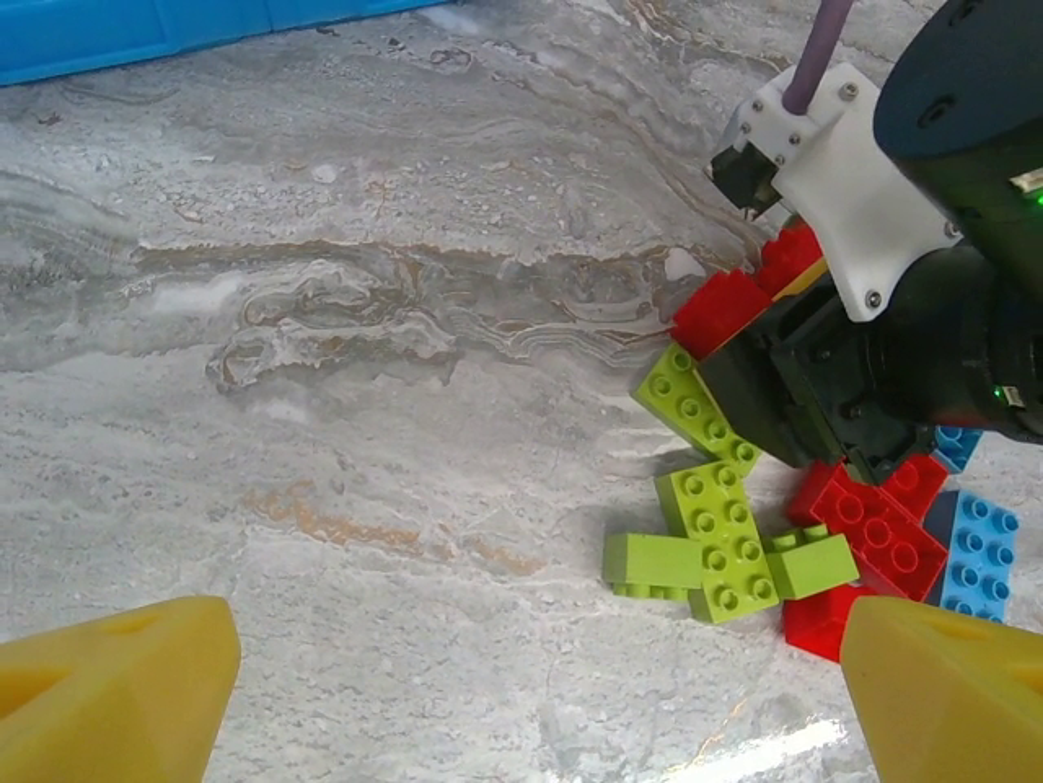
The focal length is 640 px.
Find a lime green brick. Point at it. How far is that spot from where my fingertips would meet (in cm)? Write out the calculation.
Where the fingertips would meet: pixel (538, 633), depth ≈ 9.3 cm
Lime green brick: pixel (809, 561), depth ≈ 26.1 cm
Forward = object depth - fingertip depth = 26.1 - 9.3 = 16.8 cm
Right of the fingertips ≈ 11.4 cm
Down from the fingertips ≈ 3.5 cm
Total distance = √(forward² + right² + down²) = √(16.8² + 11.4² + 3.5²) = 20.6 cm
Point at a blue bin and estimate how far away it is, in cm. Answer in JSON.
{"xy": [49, 36], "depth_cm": 25.2}
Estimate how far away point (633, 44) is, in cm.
35.5
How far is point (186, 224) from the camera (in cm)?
28.2
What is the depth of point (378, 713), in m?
0.246
